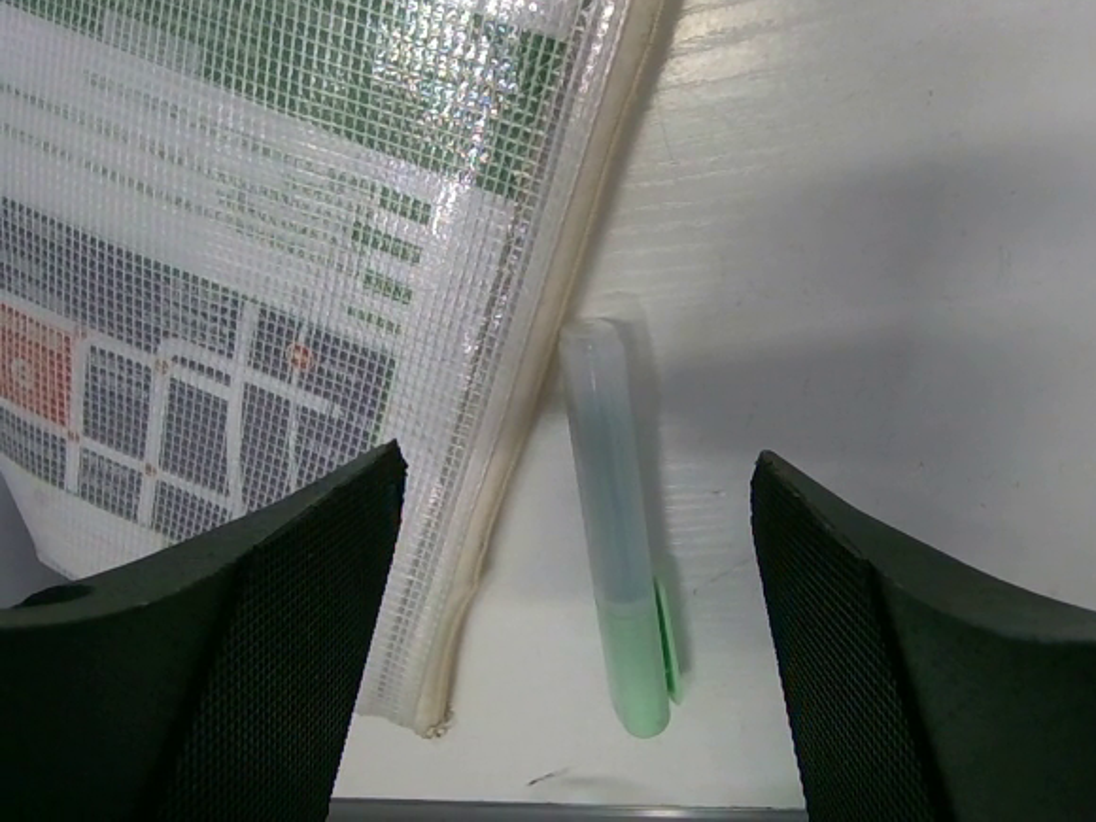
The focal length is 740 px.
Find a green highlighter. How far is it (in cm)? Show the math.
Pixel: (632, 599)
Opposite edges: (586, 320), (653, 736)
Size in pixels = sqrt((653 - 586)^2 + (736 - 320)^2) = 421 px
Real size: about 11.7 cm
Depth = focal length * real size / size in pixels = 740 * 11.7 / 421 = 20.6 cm
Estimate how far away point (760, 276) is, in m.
0.181
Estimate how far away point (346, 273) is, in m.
0.193
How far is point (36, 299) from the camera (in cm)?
21.7
